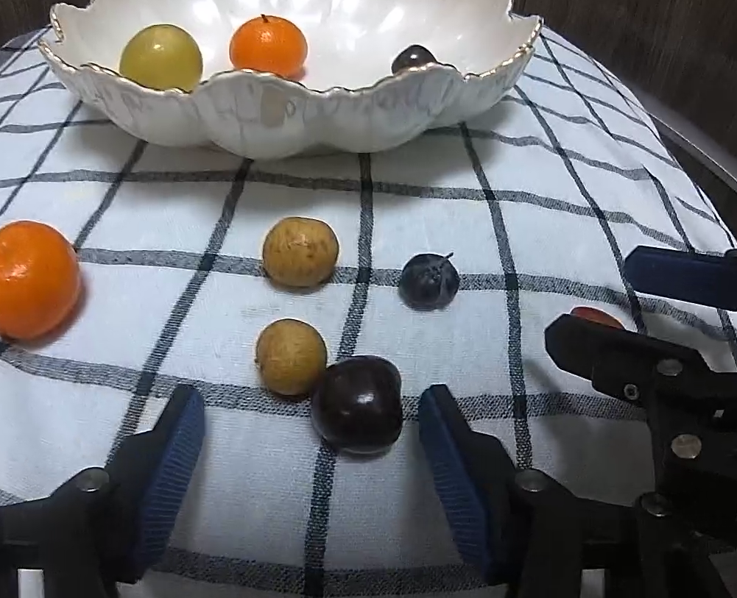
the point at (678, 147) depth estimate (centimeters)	45.6
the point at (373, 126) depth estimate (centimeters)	16.3
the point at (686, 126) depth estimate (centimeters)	43.4
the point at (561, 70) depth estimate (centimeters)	31.4
